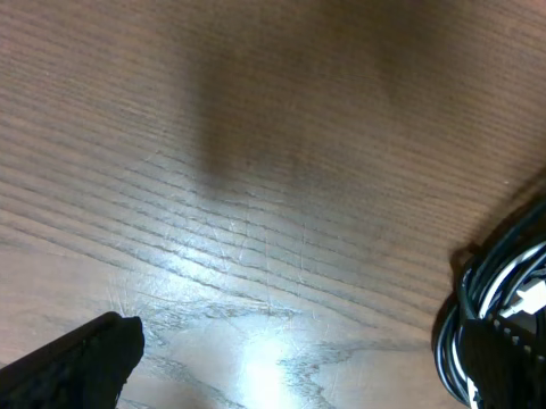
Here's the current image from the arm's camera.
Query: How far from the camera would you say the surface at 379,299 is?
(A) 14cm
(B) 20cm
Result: B
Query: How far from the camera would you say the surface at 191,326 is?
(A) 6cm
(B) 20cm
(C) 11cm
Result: B
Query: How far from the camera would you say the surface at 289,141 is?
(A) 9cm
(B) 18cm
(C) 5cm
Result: B
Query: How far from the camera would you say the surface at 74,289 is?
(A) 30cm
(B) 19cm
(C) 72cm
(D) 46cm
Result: B
